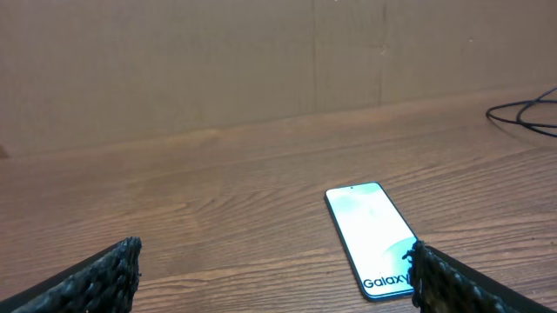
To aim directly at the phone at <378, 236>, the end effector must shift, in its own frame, down.
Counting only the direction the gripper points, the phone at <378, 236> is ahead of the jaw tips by 6.4 inches.
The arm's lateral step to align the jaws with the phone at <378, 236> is 4.2 inches right.
